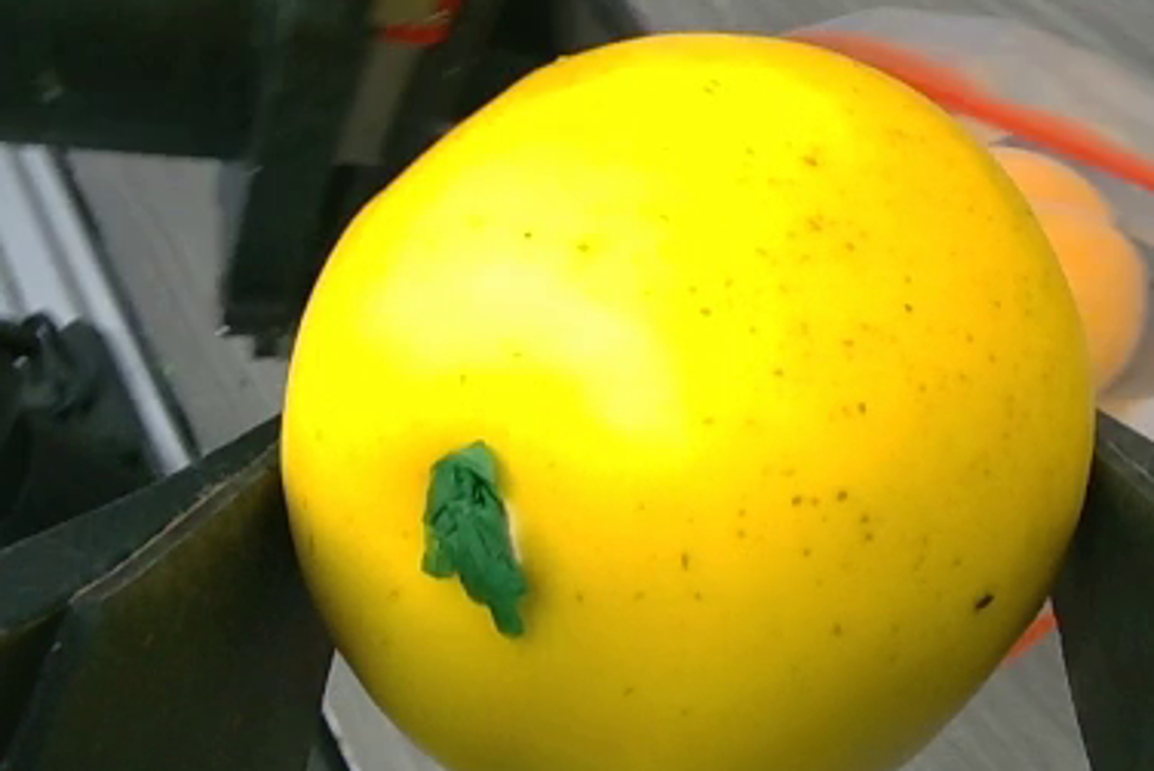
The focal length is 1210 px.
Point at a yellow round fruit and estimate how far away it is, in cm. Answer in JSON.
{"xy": [701, 370], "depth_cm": 9.4}
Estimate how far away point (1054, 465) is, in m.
0.108
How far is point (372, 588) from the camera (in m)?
0.103
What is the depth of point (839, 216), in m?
0.100
